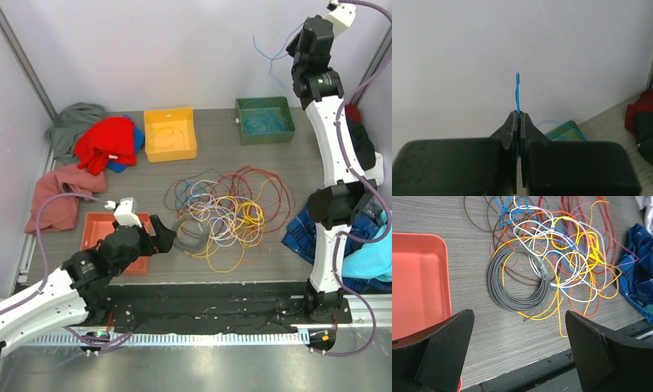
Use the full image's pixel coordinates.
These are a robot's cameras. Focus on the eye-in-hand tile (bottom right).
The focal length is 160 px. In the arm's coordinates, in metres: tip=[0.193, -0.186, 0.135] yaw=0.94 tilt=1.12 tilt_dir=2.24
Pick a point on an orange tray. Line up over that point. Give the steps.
Orange tray: at (416, 277)
Going straight down, the gripper lands at: (482, 317)
Offset right in the image ≈ -0.094 m
Offset up in the image ≈ 0.053 m
Image right, in the arm's axes = (cos(yaw), sin(yaw)) = (cos(0.94), sin(0.94)) = (0.590, 0.808)
Image up, in the arm's axes = (-sin(yaw), cos(yaw)) = (-0.808, 0.590)
Move = offset right × image right + offset up × image up = -0.094 × (0.590, 0.808) + 0.053 × (-0.808, 0.590) = (-0.098, -0.045) m
Target = tip + move = (0.193, -0.186) + (-0.098, -0.045) = (0.095, -0.231) m
Distance to move = √((-0.098)² + (-0.045)²) = 0.108 m
Already lined up (within 0.02 m)? 0.108 ≥ 0.02, so no
